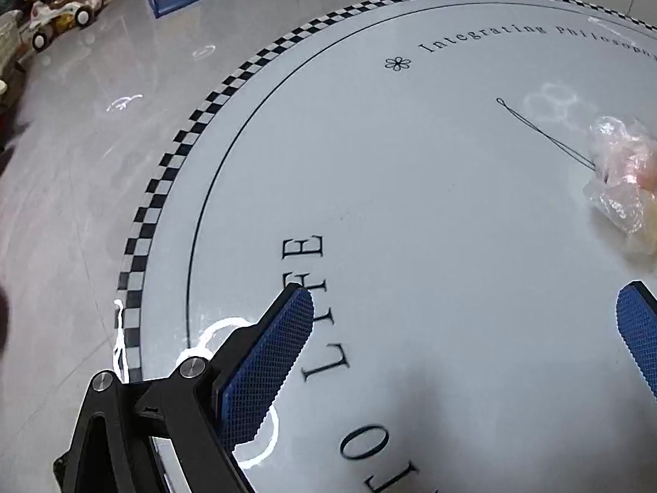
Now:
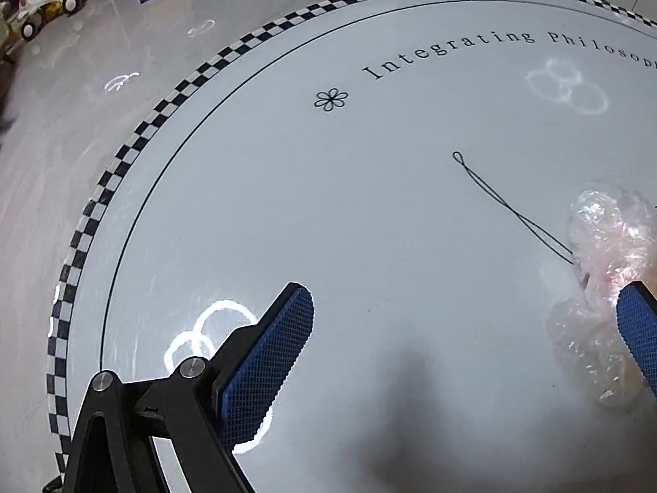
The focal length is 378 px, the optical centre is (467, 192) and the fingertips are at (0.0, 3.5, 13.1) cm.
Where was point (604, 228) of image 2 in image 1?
[615, 137]
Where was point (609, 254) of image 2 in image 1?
[621, 151]
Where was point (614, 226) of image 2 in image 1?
[622, 136]
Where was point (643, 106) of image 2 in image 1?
[633, 78]
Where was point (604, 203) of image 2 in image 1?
[613, 123]
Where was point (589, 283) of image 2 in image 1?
[609, 175]
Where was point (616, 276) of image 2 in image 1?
[629, 162]
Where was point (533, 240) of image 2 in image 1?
[563, 156]
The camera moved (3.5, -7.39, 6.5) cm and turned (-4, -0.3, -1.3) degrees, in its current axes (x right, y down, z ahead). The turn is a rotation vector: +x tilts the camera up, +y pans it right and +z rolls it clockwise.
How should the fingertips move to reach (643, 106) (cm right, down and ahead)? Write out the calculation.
In image 1: (633, 78)
Lens distortion: too large to triangulate
Estimated depth ≈ 31.2 cm
Right of the camera ≈ 16.0 cm
Down from the camera ≈ -7.9 cm
Offset = (right, down, depth) - fingertips = (16.0, -7.9, 31.2) - (0.0, 3.5, 13.1) = (16.0, -11.4, 18.1) cm
Is that point where the fingertips would close? no
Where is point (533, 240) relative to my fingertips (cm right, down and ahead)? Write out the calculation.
In image 1: (563, 156)
Lens distortion: small
With the camera's turn undone = (563, 156) rotated by (4, 0.3, 1.3) degrees = (567, 131)
Disparity in y = 131 - 240 = -109 px
Pixels from centre = 131 - 192 = -61 px
Depth = (focal length · move down - pixels from centre · move ahead) / disparity = (378 · (-7.39) - (-61) · 6.5) / (-109) = (-2793.42 - (-396.5)) / (-109) = -2396.92 / (-109) = 22.0 cm
Right of the camera = (x - centre x) · depth / focal length = (533 - 467) · 22.0 / 378 = 3.8 cm
Down from the camera = (y - centre y) · depth / focal length = (240 - 192) · 22.0 / 378 = 2.8 cm
Offset = (right, down, depth) - fingertips = (3.8, 2.8, 22.0) - (0.0, 3.5, 13.1) = (3.8, -0.7, 8.9) cm
Is that point where the fingertips would close? no
